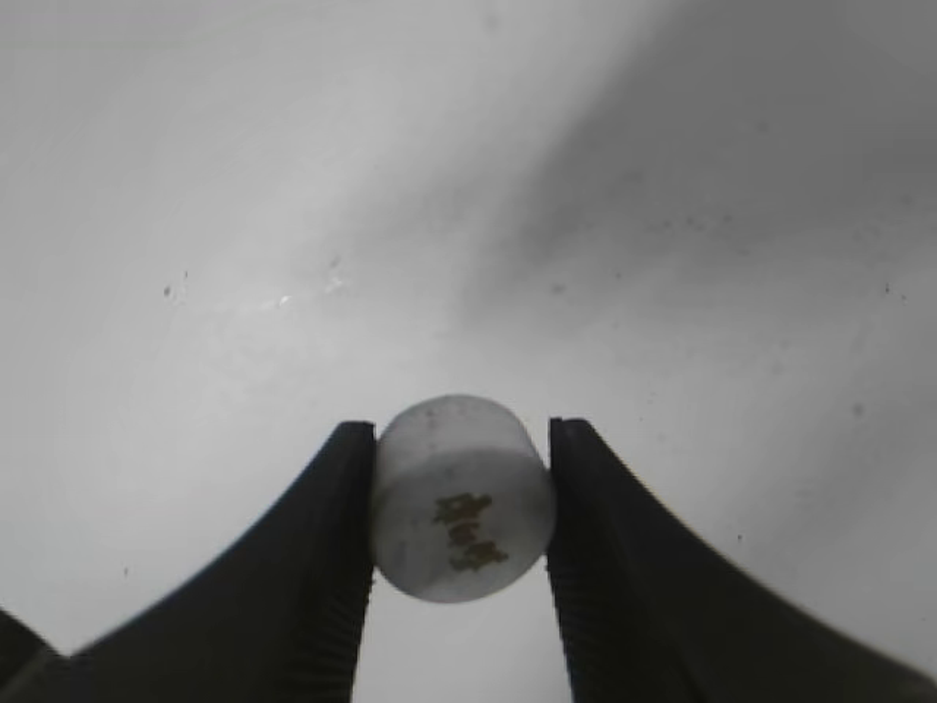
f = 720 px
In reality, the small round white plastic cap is 0.03 m wide.
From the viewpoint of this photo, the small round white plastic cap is 0.11 m away.
